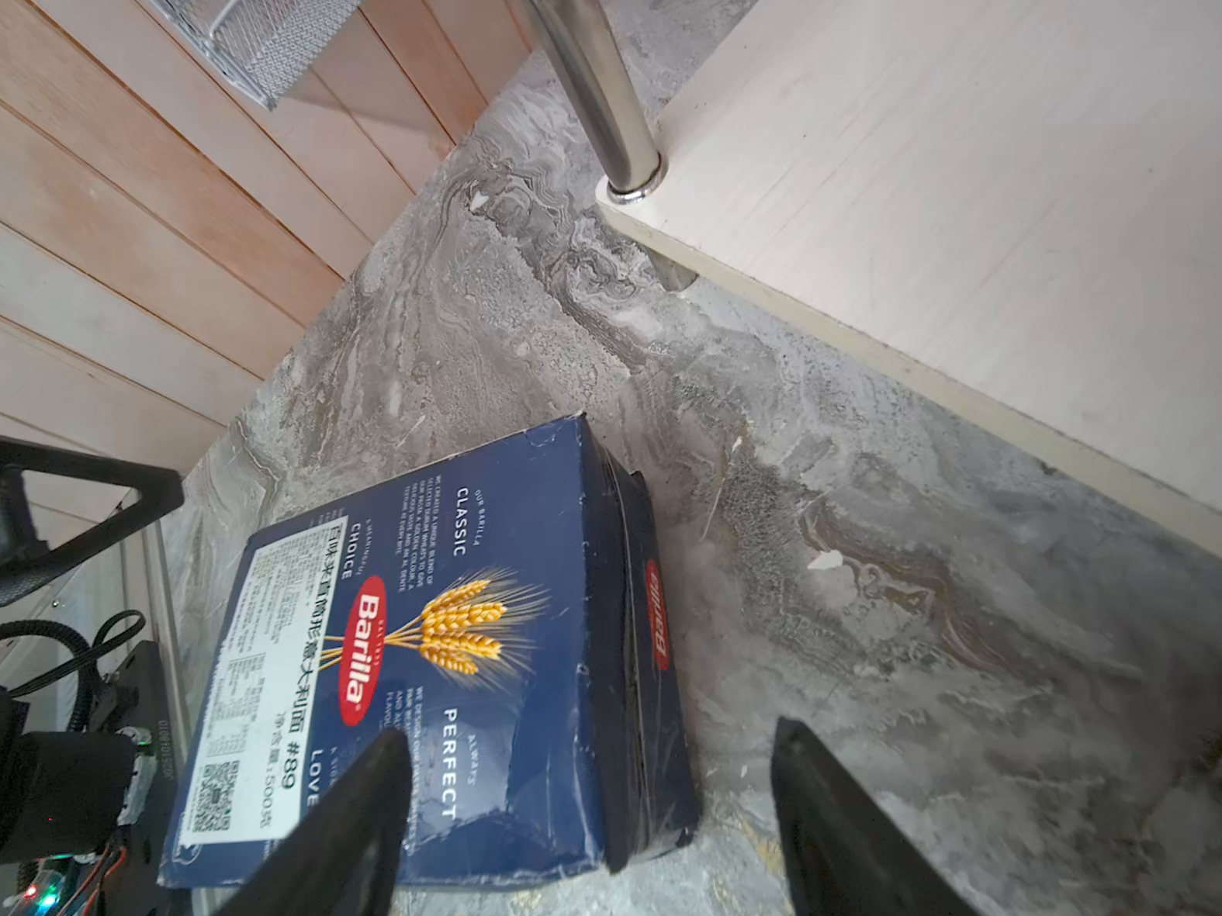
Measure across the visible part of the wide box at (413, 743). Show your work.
Actual size ≈ 14.3 cm
Endpoints: (374, 487), (435, 885)
Size in the image = √((435 - 374)² + (885 - 487)²) = 403 px
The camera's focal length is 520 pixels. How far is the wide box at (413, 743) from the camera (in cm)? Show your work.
Depth = focal length · actual size / size in the image = 520 · 14.3 / 403 = 18.5 cm
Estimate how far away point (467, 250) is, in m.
0.42
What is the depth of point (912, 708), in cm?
17.2
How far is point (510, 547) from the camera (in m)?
0.19
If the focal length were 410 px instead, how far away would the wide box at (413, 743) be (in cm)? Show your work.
Depth = focal length · actual size / size in the image = 410 · 14.3 / 403 = 14.5 cm
